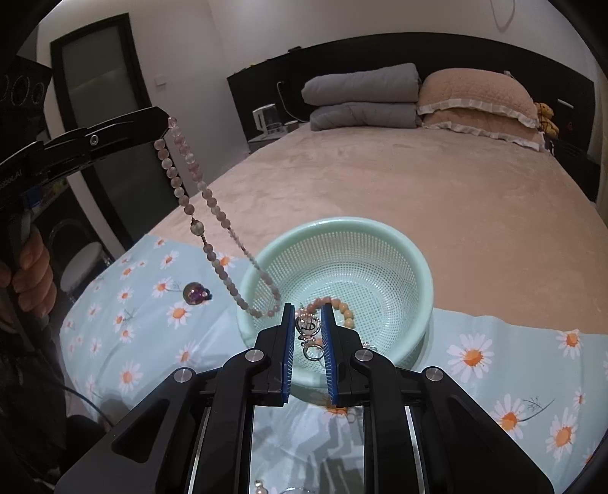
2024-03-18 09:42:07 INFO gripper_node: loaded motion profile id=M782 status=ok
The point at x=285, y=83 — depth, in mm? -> Maybe 1467 mm.
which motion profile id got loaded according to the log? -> M782
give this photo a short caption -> sorting beaded jewelry into a basket on a bed
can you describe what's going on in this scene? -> a gripper is dangling a long string of pinkish beads at the edge of a mint green basket, while another gripper's jaws point at the basket from the front. the basket holds some jewelry and sits on a light blue daisy-print cloth spread over a bed. pillows and folded grey bedding are at the far end by a dark headboard.
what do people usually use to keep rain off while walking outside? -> an umbrella or a raincoat
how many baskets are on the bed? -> just one
